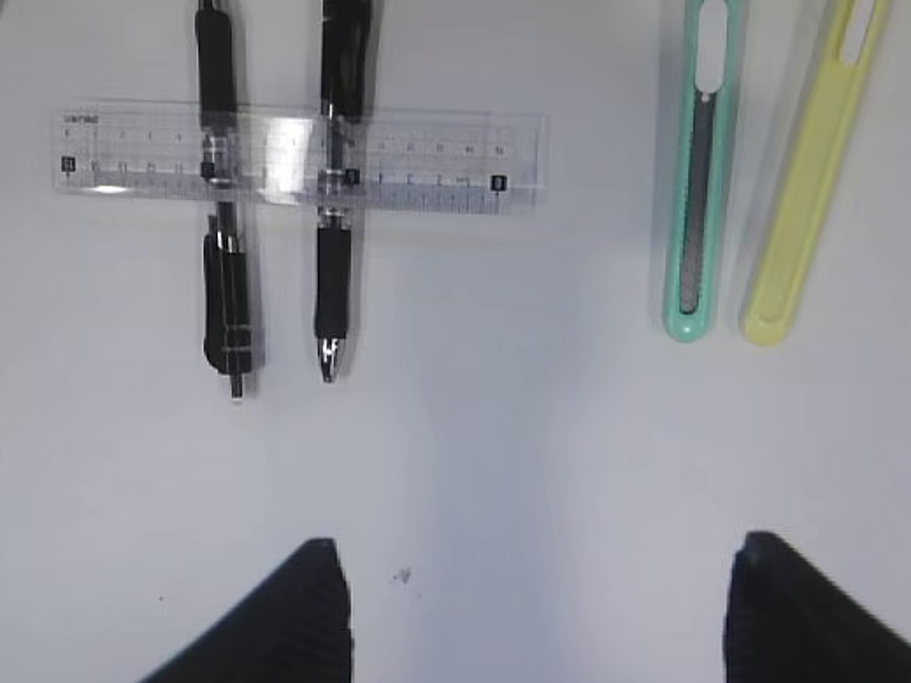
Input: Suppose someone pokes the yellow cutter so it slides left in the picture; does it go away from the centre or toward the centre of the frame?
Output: toward the centre
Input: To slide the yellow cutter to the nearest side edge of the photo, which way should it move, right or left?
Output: right
